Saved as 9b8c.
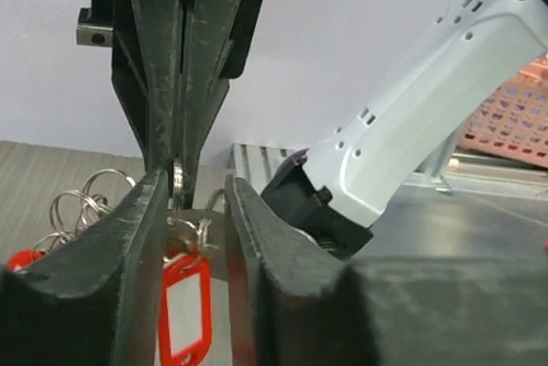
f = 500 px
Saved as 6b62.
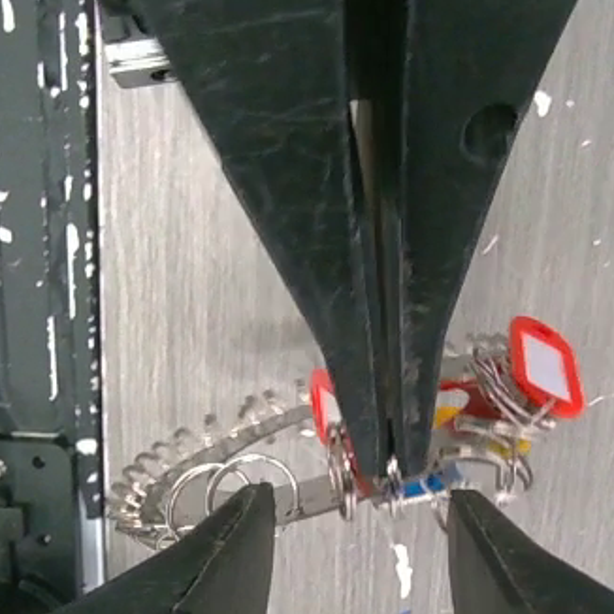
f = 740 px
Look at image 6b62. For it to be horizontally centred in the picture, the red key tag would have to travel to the left.
